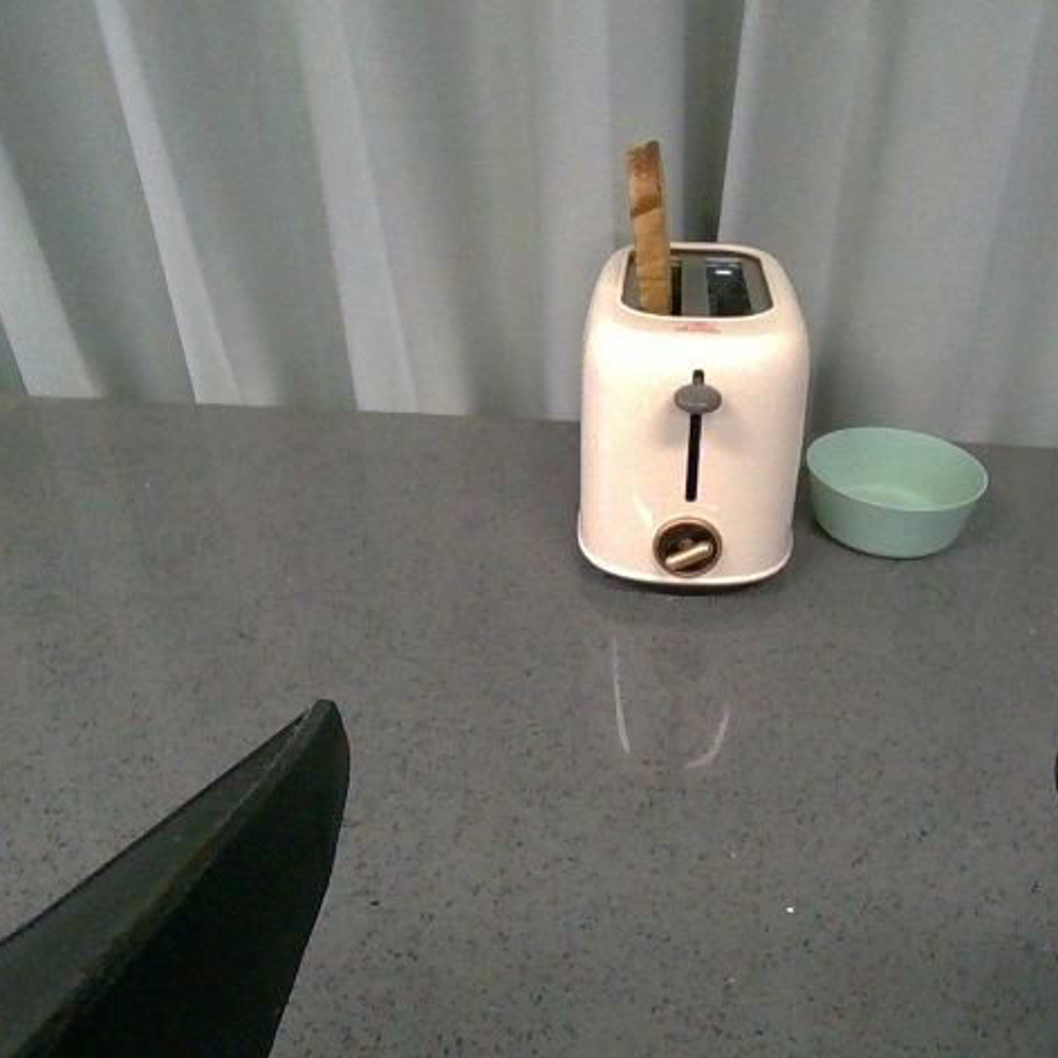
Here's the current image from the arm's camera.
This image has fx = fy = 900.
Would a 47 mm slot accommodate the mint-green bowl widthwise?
Nope
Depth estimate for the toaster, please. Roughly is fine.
Roughly 462 mm
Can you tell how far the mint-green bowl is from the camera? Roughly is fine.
Roughly 565 mm
